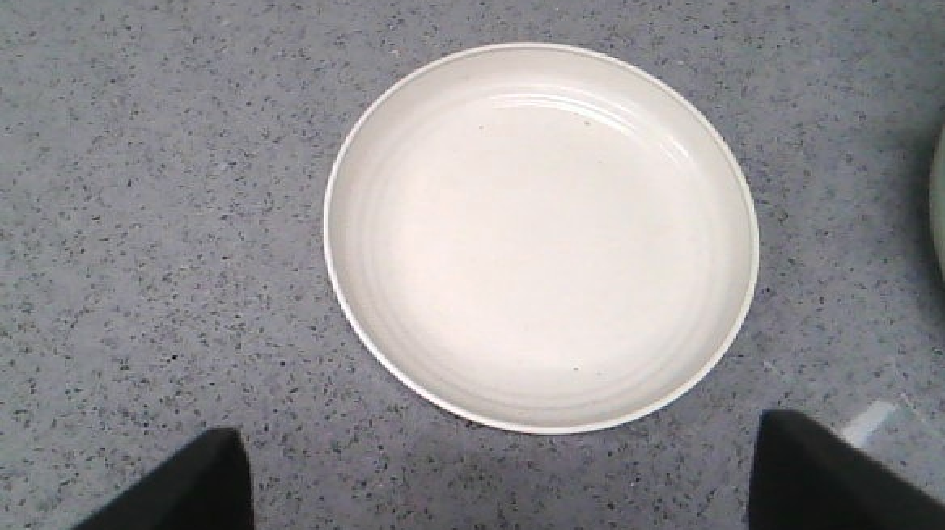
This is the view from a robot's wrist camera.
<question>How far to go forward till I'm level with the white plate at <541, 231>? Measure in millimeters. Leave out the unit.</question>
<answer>256</answer>
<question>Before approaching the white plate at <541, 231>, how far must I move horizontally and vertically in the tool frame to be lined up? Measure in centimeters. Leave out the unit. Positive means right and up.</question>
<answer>(2.4, -4.9)</answer>
